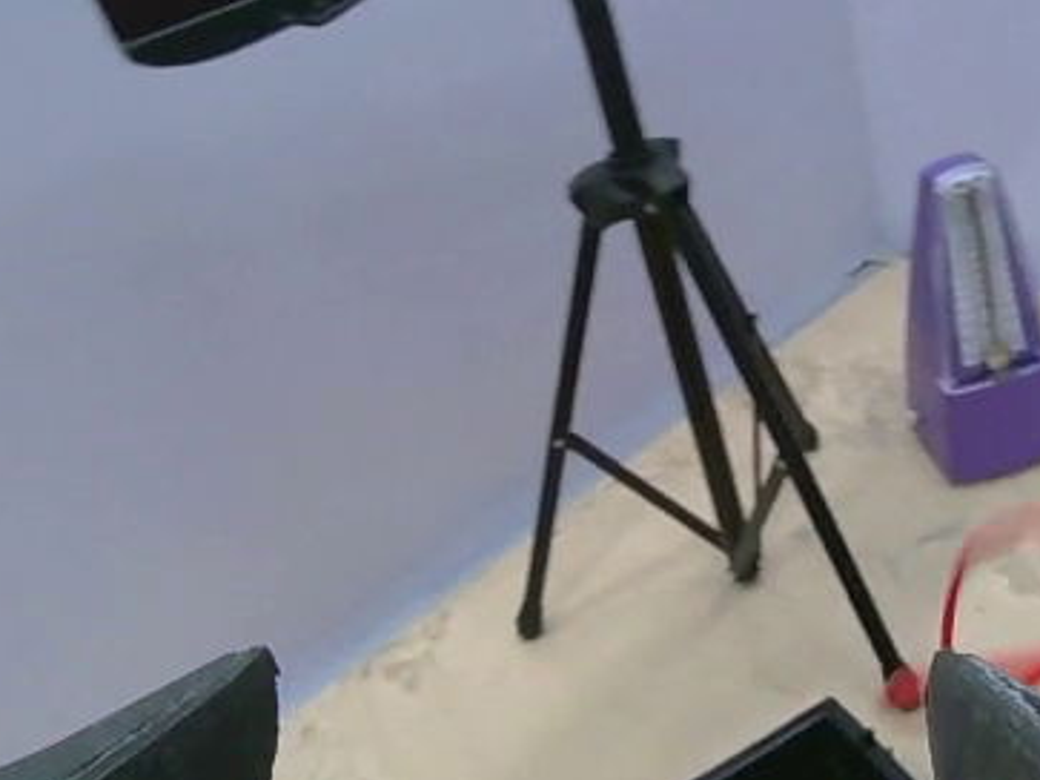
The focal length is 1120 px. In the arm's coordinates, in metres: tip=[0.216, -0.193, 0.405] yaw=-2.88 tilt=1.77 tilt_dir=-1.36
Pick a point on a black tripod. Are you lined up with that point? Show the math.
Black tripod: at (637, 184)
Going straight down, the gripper lands: below the picture
Error right in the picture ≈ -0.024 m
Error up in the picture ≈ 0.418 m
Picture right, in the arm's axes = (cos(yaw), sin(yaw)) = (cos(-2.88), sin(-2.88)) = (-0.966, -0.259)
Picture up, in the arm's axes = (-sin(yaw), cos(yaw)) = (0.259, -0.966)
Move = error right × picture right + error up × picture up = -0.024 × (-0.966, -0.259) + 0.418 × (0.259, -0.966) = (0.131, -0.398) m
Goal = tip + move = (0.216, -0.193) + (0.131, -0.398) = (0.347, -0.591) m
Length of the move = √(0.131² + (-0.398)²) = 0.419 m
Lined up (within 0.02 m)? 0.419 ≥ 0.02, so no
